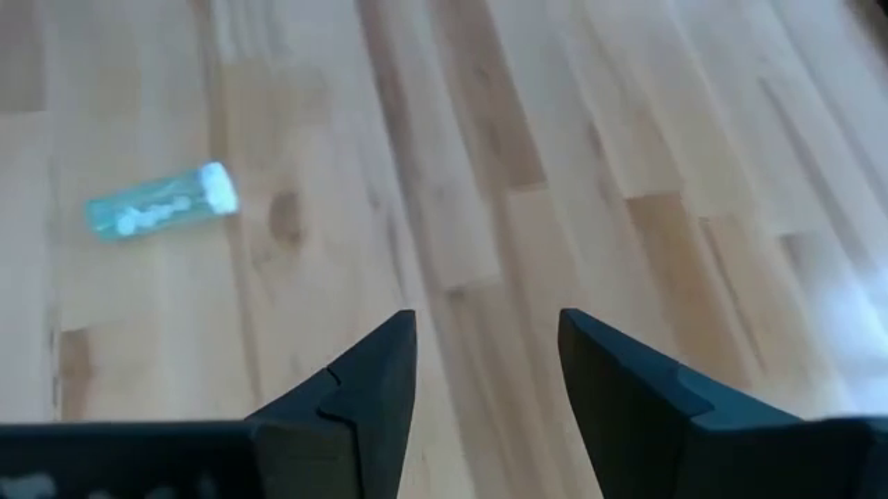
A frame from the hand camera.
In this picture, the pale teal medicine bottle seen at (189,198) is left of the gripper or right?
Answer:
left
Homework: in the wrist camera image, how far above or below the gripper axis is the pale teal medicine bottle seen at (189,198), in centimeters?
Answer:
up: 0.2
